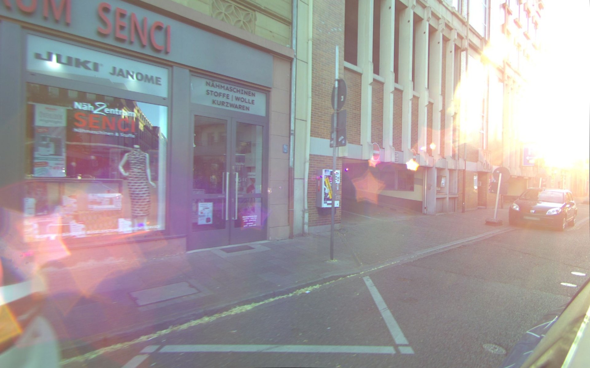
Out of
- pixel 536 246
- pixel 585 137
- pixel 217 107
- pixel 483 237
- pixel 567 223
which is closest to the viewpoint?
pixel 217 107

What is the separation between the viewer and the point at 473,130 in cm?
1601

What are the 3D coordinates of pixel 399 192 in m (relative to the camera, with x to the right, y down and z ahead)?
(5.31, 0.58, 14.90)

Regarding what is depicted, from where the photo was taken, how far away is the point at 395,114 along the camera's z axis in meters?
11.4

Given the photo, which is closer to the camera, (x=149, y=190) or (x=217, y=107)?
(x=149, y=190)

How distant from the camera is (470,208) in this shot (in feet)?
52.0

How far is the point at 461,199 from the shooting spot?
49.6 feet

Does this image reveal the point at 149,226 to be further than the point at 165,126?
Yes

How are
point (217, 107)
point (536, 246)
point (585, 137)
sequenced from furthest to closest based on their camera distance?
point (585, 137)
point (536, 246)
point (217, 107)

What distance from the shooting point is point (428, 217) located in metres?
12.1

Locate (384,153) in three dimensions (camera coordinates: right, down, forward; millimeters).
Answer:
(3285, -910, 10760)

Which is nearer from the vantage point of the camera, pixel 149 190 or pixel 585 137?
pixel 149 190

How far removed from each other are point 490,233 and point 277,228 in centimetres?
701

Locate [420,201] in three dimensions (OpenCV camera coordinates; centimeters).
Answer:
(599, 92, 1409)

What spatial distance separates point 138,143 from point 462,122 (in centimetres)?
1480

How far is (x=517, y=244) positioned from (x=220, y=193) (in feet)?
24.8

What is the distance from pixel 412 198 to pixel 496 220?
349 cm

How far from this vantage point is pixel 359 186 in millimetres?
16807

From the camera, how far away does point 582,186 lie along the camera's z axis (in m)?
43.3

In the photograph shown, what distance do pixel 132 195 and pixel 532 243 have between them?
9.59 meters

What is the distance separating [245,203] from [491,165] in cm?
1553

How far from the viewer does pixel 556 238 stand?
8798 mm

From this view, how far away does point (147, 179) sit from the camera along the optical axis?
6745 mm
